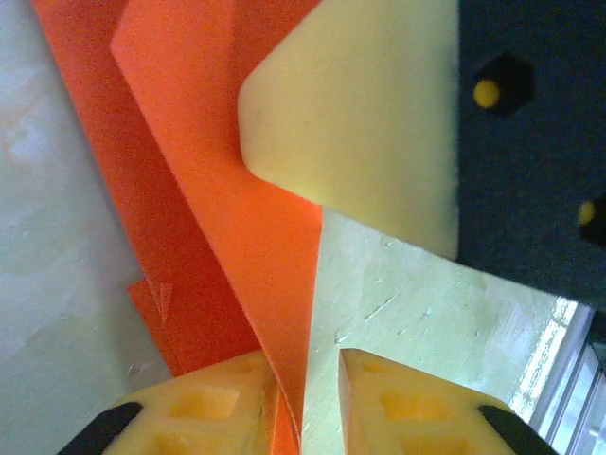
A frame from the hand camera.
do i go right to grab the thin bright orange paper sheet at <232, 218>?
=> no
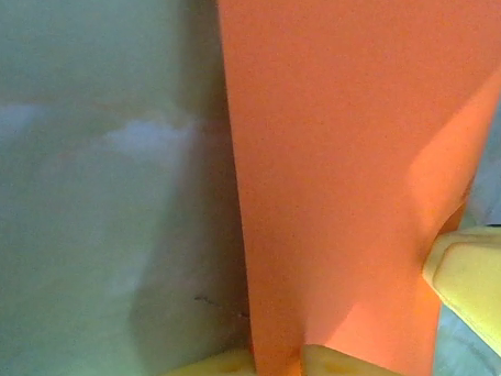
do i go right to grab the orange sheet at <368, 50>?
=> yes
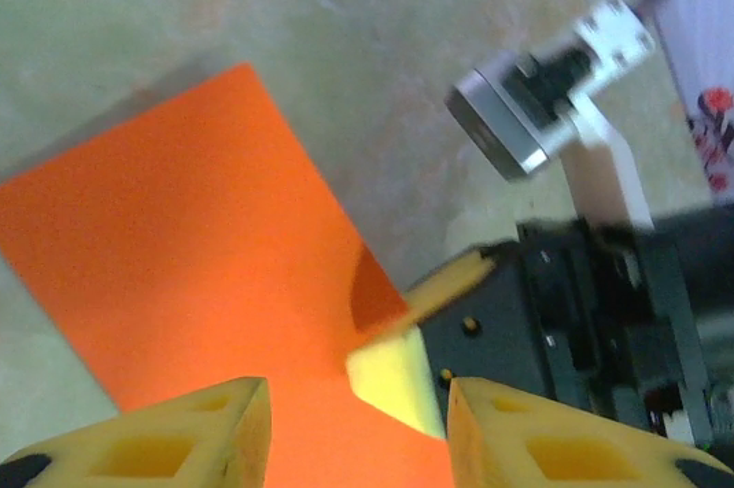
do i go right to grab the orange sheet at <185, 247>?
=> no
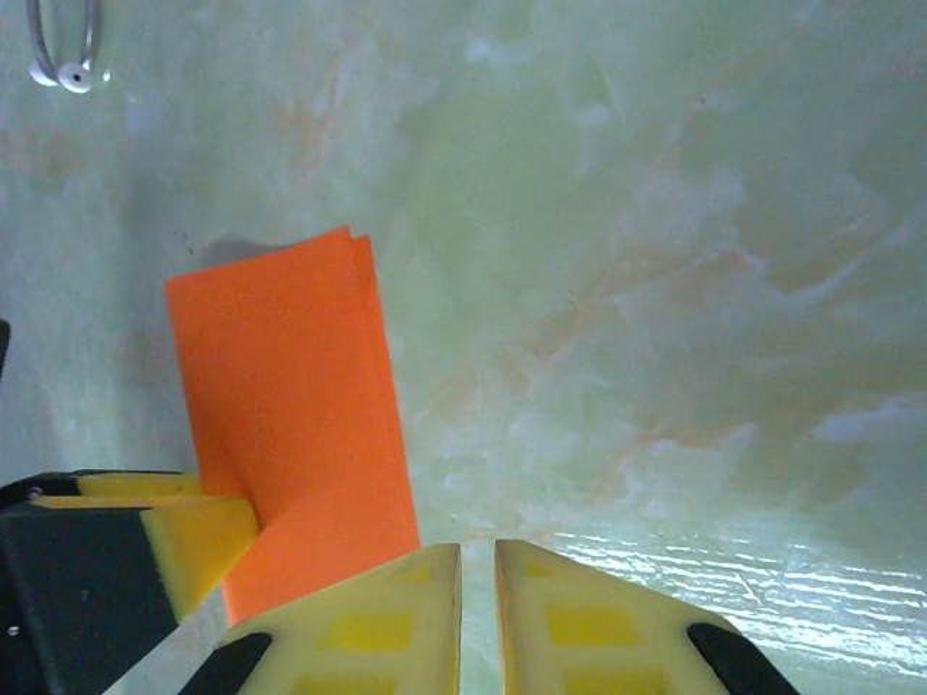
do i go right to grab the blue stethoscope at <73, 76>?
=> no
